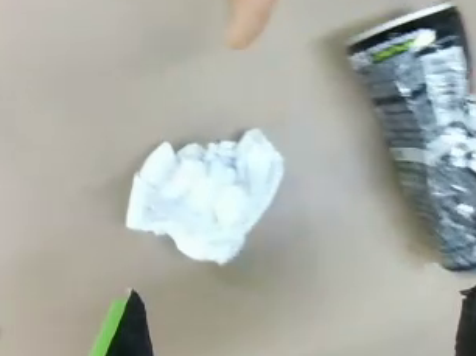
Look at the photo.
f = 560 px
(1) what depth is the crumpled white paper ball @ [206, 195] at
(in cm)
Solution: 22.3 cm
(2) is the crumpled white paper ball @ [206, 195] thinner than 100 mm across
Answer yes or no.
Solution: yes
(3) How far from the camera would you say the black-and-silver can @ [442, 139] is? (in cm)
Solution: 21.7 cm
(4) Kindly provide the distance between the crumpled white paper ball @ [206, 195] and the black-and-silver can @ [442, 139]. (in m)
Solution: 0.097 m
